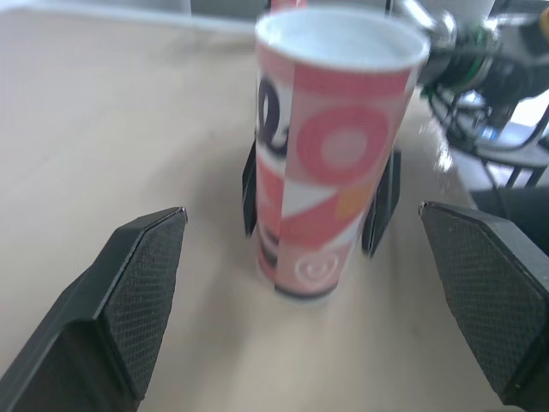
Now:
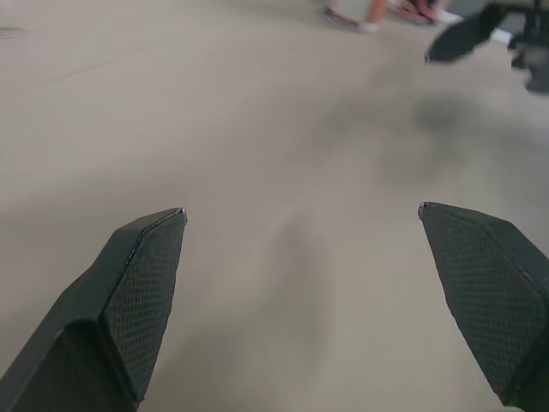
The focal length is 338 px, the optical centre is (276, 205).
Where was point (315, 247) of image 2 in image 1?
[226, 288]
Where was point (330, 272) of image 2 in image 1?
[241, 304]
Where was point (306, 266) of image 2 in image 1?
[222, 306]
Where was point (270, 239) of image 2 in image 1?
[189, 294]
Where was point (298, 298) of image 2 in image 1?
[219, 334]
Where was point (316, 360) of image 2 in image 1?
[241, 377]
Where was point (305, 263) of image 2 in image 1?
[221, 304]
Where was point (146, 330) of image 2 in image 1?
on the gripper
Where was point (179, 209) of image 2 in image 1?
on the gripper
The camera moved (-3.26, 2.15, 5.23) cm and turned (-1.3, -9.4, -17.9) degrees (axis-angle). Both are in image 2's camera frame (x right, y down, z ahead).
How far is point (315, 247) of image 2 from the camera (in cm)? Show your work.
Match in image 1: (226, 288)
Lens distortion: small
Without the rotation = (226, 288) rotated by (1.3, 9.4, 17.9) degrees = (260, 268)
Parallax in x = 260 − 315 = -55 px
Pixels from centre = 260 − 276 = -16 px
Depth = (focal length × move right − pixels from centre × move ahead) ÷ parallax = (338 × (-3.26) − (-16) × 5.23) ÷ (-55) = (-1101.88 − (-83.68)) ÷ (-55) = -1018.2 ÷ (-55) = 18.5 cm
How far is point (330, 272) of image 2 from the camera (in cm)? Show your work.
Match in image 1: (241, 304)
Lens distortion: small
Without the rotation = (241, 304) rotated by (1.3, 9.4, 17.9) degrees = (269, 288)
Parallax in x = 269 − 330 = -61 px
Pixels from centre = 269 − 276 = -7 px
Depth = (focal length × move right − pixels from centre × move ahead) ÷ parallax = (338 × (-3.26) − (-7) × 5.23) ÷ (-61) = (-1101.88 − (-36.61)) ÷ (-61) = -1065.27 ÷ (-61) = 17.5 cm
